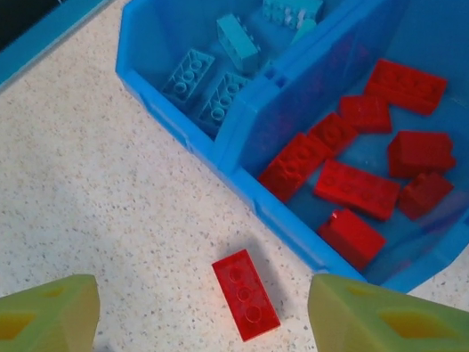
Is the red lego at (253, 311) found to the left or right of the blue bin at (399, 4) in this wrist-cam image?
[1] right
[2] left
Answer:
[2]
Check this for me: is the red lego at (253, 311) wider than 2 cm?
[1] No
[2] Yes
Answer:
[2]
Select down or up: on screen, which way is the blue bin at (399, 4) from the red lego at (253, 311)?
[1] down
[2] up
Answer:
[2]
